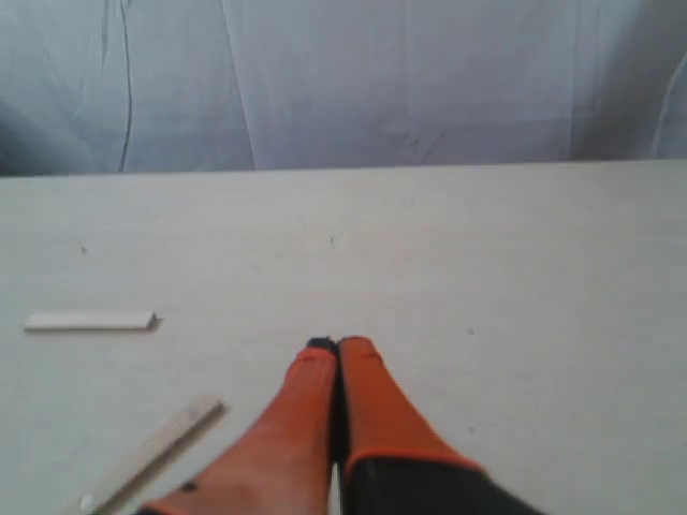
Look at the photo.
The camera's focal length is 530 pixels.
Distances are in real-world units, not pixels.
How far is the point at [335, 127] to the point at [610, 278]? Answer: 43.0 cm
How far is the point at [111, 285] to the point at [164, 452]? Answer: 21.5 cm
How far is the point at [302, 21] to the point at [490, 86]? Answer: 25.8 cm
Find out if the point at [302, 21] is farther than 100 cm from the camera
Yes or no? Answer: no
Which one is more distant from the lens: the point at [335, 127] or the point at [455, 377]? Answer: the point at [335, 127]
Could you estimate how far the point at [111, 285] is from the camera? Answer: 50.2 cm
